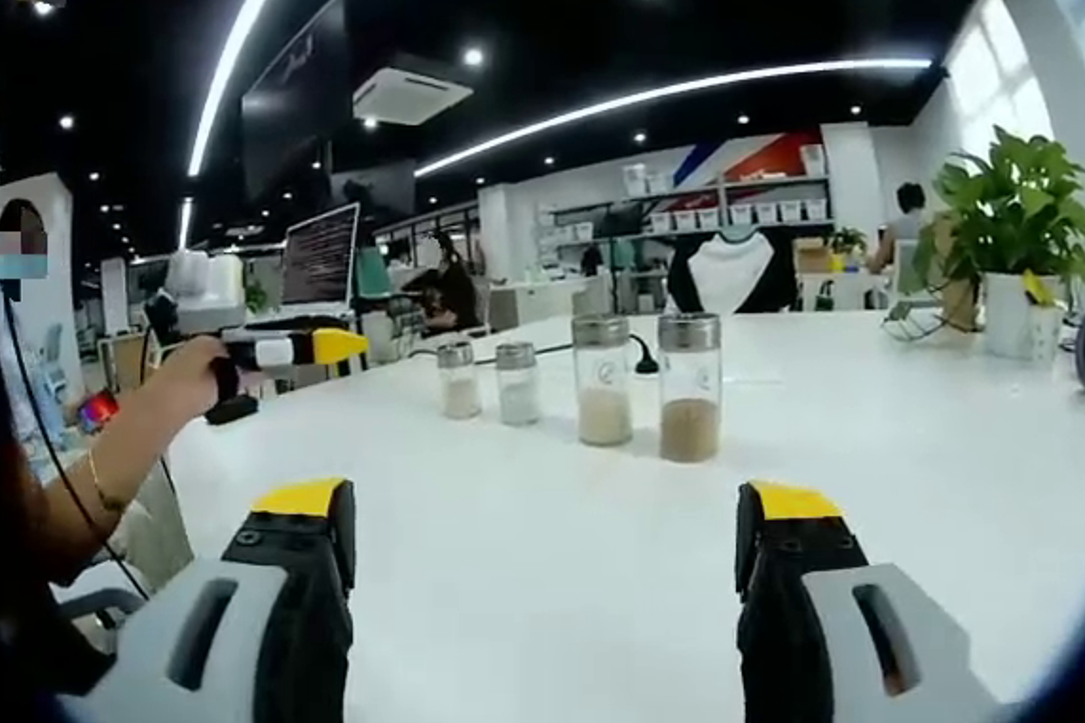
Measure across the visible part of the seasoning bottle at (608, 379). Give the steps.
True span ≈ 4.8 cm
Opposite edges: (578, 380), (629, 379)
Span in the image = sqrt((629 - 578)^2 + (380 - 379)^2) = 51 px
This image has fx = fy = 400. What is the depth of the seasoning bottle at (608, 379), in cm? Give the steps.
Distance = focal length * true span / span in the image = 400 * 4.8 / 51 = 37.6 cm
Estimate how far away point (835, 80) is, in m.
3.179
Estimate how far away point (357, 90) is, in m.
2.699
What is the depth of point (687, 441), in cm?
31.0
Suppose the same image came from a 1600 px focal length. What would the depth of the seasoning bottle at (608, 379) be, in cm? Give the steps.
Distance = focal length * true span / span in the image = 1600 * 4.8 / 51 = 150.6 cm
